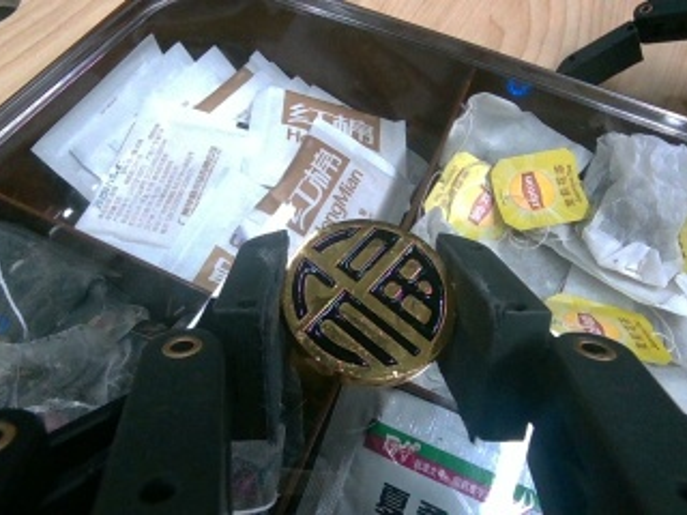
Locate a round gold-and-black knob and estimate the distance from the camera (centimeters).
[368, 301], 8.7cm
Give a pixel on the tea box, and its distance along the optical axis in centimeters.
[1, 151], 13.7cm
Looking at this photo, what's the depth of the point at [430, 194]?
17.3cm.
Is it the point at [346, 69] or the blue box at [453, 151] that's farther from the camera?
I can't spot any blue box.
Check which of the point at [110, 393] and the point at [548, 372] is farther from the camera.
The point at [110, 393].
